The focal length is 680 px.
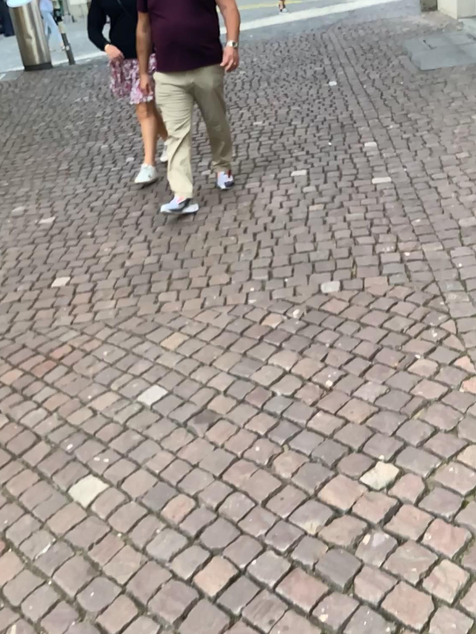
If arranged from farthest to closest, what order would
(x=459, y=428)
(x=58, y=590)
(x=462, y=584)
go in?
(x=459, y=428), (x=58, y=590), (x=462, y=584)

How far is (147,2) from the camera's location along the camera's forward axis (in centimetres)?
415

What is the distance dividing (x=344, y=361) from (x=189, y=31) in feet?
8.05

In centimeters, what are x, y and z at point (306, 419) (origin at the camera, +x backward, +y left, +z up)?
(-229, -23, -34)

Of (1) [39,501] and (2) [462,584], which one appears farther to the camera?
(1) [39,501]

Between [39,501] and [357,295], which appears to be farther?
[357,295]

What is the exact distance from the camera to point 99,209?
4585 millimetres

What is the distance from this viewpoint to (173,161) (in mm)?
4607

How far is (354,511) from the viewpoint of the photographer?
190cm

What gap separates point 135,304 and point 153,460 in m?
1.16

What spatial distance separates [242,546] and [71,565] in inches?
19.4

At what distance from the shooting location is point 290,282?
3153mm

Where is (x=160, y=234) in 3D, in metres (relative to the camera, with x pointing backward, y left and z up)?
(-3.99, 0.46, 0.48)

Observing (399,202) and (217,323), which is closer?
(217,323)

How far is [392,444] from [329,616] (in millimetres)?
616

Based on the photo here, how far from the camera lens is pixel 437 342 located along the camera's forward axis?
8.31ft

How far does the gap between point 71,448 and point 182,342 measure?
0.68m

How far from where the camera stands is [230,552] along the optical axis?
186 cm

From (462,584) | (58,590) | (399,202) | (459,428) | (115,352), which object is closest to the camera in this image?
(462,584)

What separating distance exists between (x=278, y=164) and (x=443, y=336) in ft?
7.72

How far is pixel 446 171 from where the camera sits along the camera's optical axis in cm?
404

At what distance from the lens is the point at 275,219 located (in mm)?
3856

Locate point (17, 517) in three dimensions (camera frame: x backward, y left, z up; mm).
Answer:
(-2154, 691, -628)
